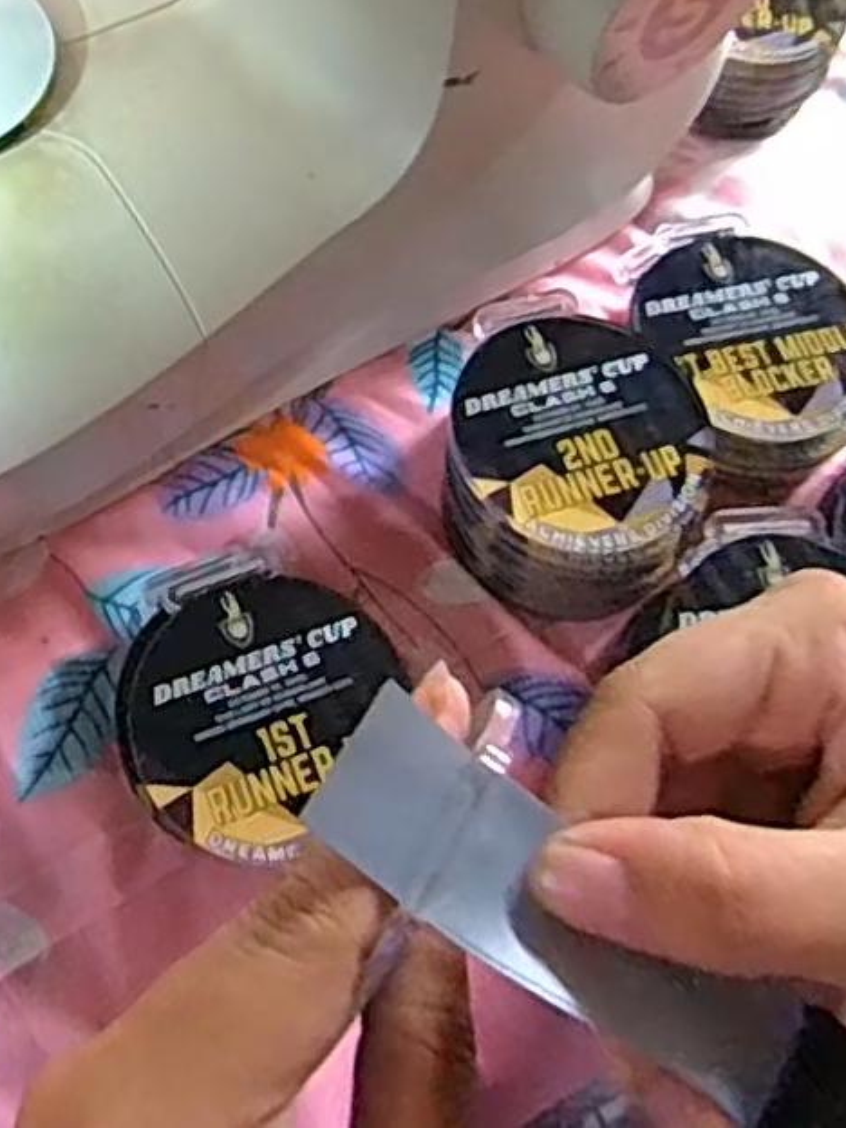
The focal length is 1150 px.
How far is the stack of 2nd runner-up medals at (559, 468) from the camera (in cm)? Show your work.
Edges: (576, 315), (576, 622)
Real size: about 9.4 cm
Size in the image = 622 - 315 = 307 px
Distance from the camera = focal length * real size / size in the image = 1150 * 9.4 / 307 = 35.2 cm
